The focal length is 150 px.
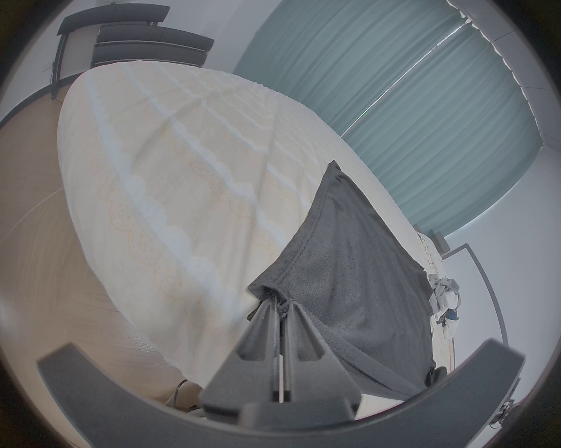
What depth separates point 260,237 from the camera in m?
0.13

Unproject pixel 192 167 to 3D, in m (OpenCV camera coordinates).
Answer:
(-0.081, -0.053, 0.123)

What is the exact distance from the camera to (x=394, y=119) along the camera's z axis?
1.03 meters

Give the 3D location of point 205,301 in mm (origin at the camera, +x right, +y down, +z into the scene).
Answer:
(-46, 48, 83)

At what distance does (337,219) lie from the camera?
21.6 centimetres

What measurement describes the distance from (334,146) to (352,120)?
3.528 ft

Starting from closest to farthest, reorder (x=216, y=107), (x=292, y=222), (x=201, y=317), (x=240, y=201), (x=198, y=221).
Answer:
(x=201, y=317) < (x=198, y=221) < (x=240, y=201) < (x=292, y=222) < (x=216, y=107)

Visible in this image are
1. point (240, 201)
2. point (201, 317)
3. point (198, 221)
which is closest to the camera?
point (201, 317)

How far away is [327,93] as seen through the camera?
119.1 centimetres

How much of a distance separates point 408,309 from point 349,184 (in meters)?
0.31

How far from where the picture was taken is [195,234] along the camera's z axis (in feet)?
0.33

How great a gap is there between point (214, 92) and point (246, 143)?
0.18m

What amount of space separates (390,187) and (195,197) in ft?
5.92

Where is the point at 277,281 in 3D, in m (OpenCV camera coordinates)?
(-0.002, 0.043, 0.111)

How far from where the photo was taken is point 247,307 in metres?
0.10

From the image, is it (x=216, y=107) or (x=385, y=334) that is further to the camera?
(x=216, y=107)

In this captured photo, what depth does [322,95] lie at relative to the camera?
1.22 meters

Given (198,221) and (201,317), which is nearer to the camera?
(201,317)

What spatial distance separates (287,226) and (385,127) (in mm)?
1674

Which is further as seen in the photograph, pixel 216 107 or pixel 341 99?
pixel 341 99

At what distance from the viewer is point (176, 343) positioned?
64 millimetres

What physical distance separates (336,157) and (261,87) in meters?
0.45

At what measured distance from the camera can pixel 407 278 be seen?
11.50 inches
